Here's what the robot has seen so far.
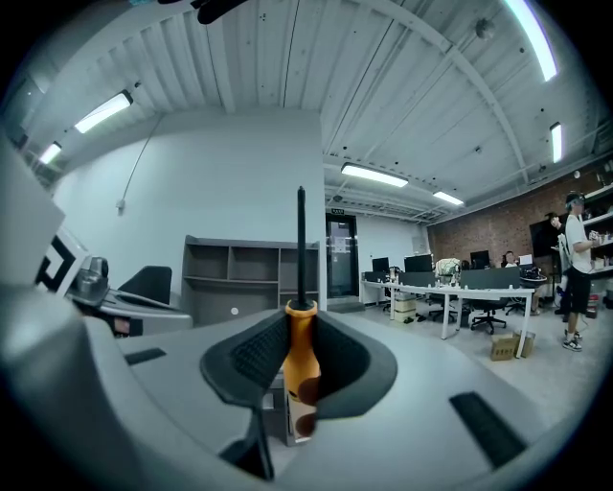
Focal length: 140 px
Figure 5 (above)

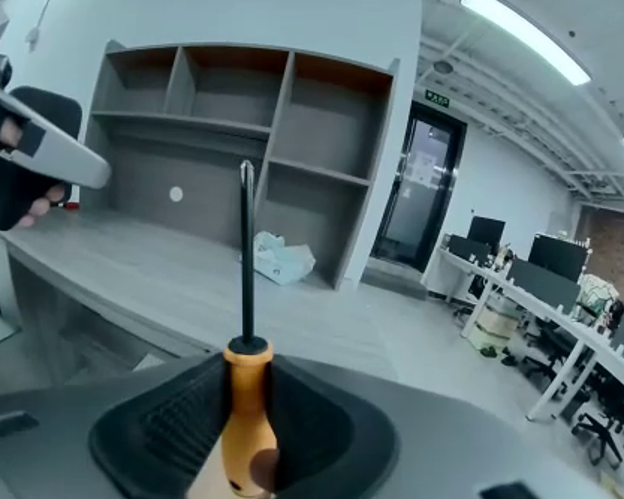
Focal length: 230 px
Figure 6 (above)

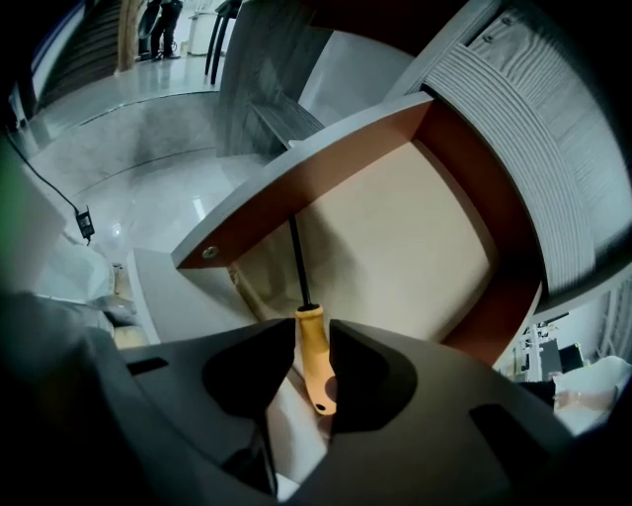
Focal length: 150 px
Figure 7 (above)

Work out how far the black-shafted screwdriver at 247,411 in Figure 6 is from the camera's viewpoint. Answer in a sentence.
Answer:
From where the picture was taken, the black-shafted screwdriver at 247,411 in Figure 6 is about 0.10 m away.
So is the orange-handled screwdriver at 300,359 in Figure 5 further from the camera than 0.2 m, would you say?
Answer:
Nope
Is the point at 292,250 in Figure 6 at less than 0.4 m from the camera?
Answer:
Nope
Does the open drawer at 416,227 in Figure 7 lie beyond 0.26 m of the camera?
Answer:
Nope
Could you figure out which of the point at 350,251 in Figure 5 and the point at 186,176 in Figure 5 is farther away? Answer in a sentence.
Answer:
Ranking the point at 350,251 in Figure 5 and the point at 186,176 in Figure 5 by depth, the farther comes out as the point at 350,251 in Figure 5.
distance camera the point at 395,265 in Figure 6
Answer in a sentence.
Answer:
The z-distance from the camera to the point at 395,265 in Figure 6 is 3.55 m.
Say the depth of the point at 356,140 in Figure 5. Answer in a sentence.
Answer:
Measured from the camera, the point at 356,140 in Figure 5 is 1.78 m away.
